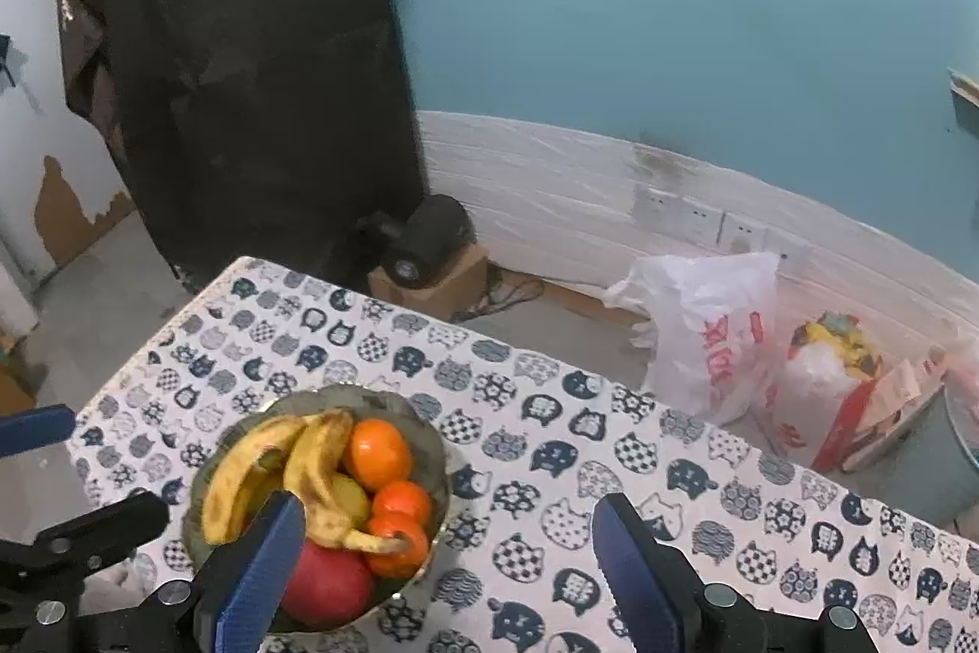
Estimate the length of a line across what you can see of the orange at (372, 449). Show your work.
True size ≈ 5.6 cm
Edges: (361, 421), (387, 484)
Size in the image = √((387 - 361)² + (484 - 421)²) = 68 px
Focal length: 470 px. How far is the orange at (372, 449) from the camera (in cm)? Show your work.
Distance from the camera = focal length × true size / size in the image = 470 × 5.6 / 68 = 38.7 cm
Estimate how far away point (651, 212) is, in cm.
78.2
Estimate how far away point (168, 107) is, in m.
0.561
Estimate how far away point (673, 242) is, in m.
0.795
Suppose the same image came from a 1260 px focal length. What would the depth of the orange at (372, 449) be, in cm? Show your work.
Distance from the camera = focal length × true size / size in the image = 1260 × 5.6 / 68 = 103.8 cm
